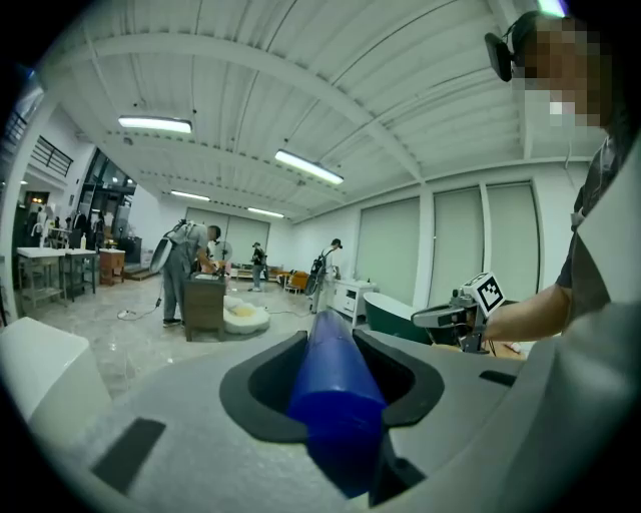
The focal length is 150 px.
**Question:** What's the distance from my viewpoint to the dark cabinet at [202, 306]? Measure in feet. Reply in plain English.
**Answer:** Estimated at 4.6ft.

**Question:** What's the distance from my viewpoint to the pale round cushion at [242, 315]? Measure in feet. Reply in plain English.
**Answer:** Estimated at 6.7ft.

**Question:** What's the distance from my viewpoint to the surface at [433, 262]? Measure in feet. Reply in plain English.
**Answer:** Estimated at 7.3ft.

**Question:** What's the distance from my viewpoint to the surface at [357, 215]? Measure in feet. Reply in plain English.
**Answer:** Estimated at 11.9ft.

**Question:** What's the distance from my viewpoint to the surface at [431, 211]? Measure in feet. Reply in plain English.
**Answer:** Estimated at 7.3ft.

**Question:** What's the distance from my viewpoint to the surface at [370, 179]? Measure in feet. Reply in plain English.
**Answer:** Estimated at 9.4ft.

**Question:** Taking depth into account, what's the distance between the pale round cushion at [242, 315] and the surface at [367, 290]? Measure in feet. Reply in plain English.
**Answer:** About 7.1ft apart.

